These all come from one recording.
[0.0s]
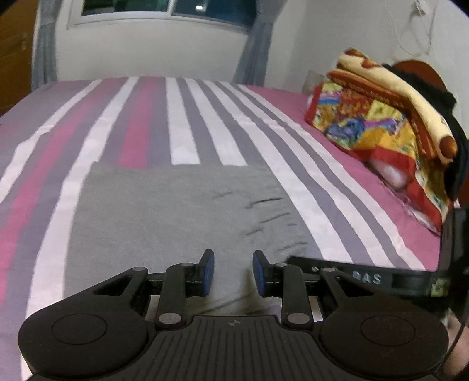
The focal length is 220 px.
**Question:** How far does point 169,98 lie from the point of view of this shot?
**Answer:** I'd say 0.707 m.

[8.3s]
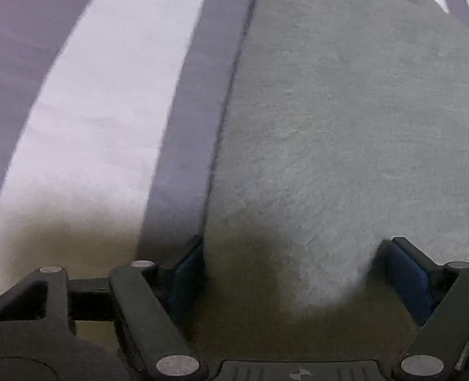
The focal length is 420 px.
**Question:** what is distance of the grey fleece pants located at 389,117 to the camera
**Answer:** The grey fleece pants located at 389,117 sits about 0.188 m away.

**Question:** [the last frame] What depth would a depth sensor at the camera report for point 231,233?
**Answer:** Approximately 0.143 m.

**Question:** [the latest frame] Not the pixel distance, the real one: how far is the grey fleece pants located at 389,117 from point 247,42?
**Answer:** approx 0.077 m

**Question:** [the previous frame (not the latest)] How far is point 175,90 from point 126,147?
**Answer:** approx 0.527 m

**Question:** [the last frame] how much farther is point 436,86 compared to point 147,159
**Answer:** Around 0.065 m deeper.

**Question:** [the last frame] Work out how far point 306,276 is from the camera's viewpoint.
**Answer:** Somewhere near 0.144 m.

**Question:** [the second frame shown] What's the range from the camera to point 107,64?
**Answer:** Looks like 0.157 m.

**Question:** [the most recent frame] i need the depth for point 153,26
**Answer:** Approximately 0.173 m.

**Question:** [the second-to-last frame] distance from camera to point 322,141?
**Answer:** 0.698 m, roughly.

